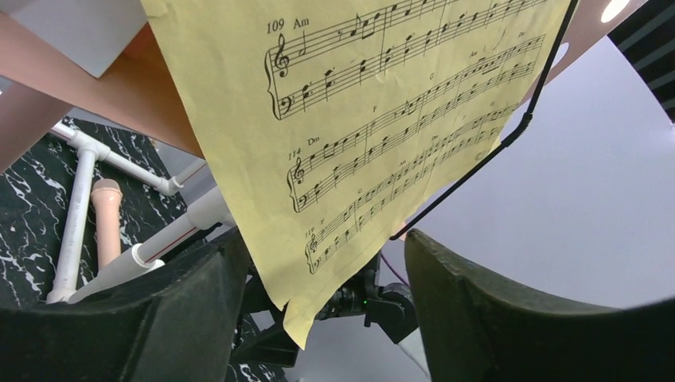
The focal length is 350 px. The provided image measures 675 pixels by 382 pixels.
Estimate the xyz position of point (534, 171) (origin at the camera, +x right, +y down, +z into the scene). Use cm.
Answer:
(41.7, -4.7, 70.1)

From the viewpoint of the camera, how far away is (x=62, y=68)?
0.070m

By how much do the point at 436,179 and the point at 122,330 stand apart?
19.4 centimetres

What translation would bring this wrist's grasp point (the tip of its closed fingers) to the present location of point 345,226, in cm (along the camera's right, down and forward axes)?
(0.9, -0.2, 1.5)

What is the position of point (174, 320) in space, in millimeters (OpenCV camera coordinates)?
(-37, 30, 81)

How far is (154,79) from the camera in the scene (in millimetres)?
87

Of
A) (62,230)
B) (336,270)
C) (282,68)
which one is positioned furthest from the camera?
(62,230)

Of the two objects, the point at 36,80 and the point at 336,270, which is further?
the point at 336,270

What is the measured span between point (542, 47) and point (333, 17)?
0.157 m

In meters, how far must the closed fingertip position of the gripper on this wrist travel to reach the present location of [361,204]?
0.028

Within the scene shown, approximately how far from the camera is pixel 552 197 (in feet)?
2.271

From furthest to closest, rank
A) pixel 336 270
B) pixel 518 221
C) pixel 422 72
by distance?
pixel 518 221 → pixel 336 270 → pixel 422 72

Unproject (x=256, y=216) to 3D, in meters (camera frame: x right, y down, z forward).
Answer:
(-0.025, 0.007, 0.114)

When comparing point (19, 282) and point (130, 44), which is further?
point (19, 282)

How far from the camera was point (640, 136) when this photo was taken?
2.129ft

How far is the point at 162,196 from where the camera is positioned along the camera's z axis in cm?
81.1

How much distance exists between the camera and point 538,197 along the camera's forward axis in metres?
0.699

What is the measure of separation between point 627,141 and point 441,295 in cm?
78.2

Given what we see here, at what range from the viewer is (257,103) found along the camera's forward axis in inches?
3.71

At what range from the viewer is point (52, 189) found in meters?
0.567

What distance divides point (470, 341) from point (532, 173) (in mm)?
730

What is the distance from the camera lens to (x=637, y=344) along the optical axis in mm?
42

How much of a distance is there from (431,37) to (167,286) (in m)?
0.122

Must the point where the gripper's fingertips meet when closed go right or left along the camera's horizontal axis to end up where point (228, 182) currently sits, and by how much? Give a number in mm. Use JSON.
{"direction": "left", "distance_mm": 27}

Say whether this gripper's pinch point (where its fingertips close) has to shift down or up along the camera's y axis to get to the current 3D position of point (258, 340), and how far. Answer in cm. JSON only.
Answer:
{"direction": "down", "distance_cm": 16.2}

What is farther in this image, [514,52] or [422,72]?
[514,52]

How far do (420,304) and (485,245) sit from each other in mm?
673
